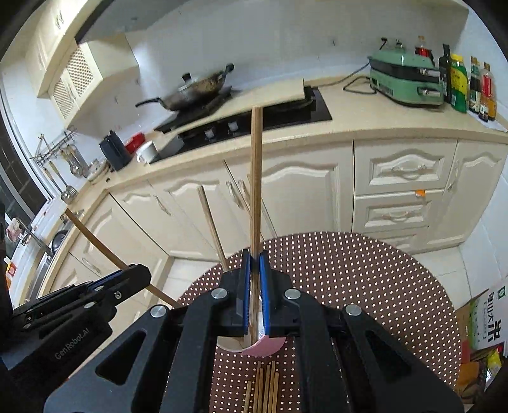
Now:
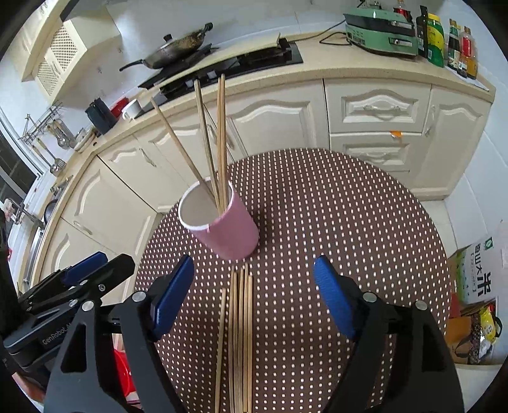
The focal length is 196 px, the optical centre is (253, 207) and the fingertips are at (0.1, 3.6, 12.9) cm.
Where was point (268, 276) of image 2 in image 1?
[294, 374]
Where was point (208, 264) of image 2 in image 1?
[235, 357]
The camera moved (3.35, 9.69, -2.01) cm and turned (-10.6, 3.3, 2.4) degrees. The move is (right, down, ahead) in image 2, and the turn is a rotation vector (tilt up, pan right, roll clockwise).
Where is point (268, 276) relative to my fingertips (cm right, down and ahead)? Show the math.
In image 1: (294, 374)
Lens distortion: too large to triangulate
Estimated depth ~ 26.2 cm
Right of the camera ~ 2.0 cm
Down from the camera ~ 9.7 cm
Offset = (right, down, depth) - fingertips = (2.0, 9.7, 26.2) - (0.1, 3.6, 12.9) = (1.9, 6.1, 13.3) cm
Would closing now pinch that exact spot? no
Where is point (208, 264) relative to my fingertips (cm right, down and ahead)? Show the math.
In image 1: (235, 357)
Lens distortion: too large to triangulate
Estimated depth ~ 30.1 cm
Right of the camera ~ -7.2 cm
Down from the camera ~ 9.2 cm
Offset = (right, down, depth) - fingertips = (-7.2, 9.2, 30.1) - (0.1, 3.6, 12.9) = (-7.3, 5.6, 17.2) cm
Would closing now pinch that exact spot? no
